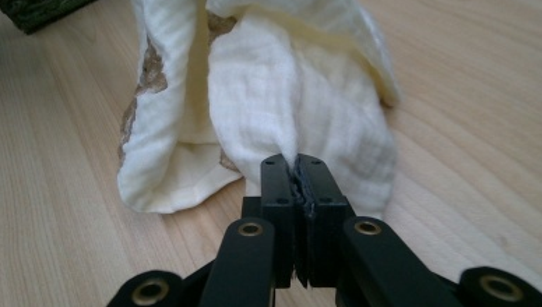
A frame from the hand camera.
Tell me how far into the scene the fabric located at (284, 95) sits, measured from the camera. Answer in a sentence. Measured from the camera, the fabric located at (284, 95) is 102mm away.
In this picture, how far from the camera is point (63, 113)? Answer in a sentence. The distance between the lens and point (63, 113) is 212mm.
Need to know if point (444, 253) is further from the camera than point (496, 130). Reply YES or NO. NO
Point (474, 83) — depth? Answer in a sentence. Looking through the camera, point (474, 83) is about 176mm away.
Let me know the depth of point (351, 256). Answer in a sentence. The z-distance from the camera to point (351, 256) is 62mm.
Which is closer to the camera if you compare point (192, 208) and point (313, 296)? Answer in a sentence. In the comparison between point (192, 208) and point (313, 296), the closer to the camera is point (313, 296).
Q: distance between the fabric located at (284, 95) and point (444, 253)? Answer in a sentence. Taking depth into account, the fabric located at (284, 95) and point (444, 253) are 97mm apart.
